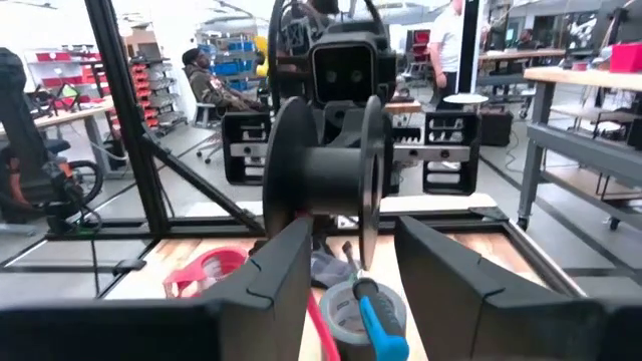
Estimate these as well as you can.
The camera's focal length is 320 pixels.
Question: For a loop over y counting down from height-1 in top-left-origin pixel coordinates, which is reached first, the grey tape roll at (337, 304) or the spool at (322, 179)?
Answer: the grey tape roll

Question: Does the grey tape roll at (337, 304) fall short of being as close to the camera as the spool at (322, 179)?
Answer: yes

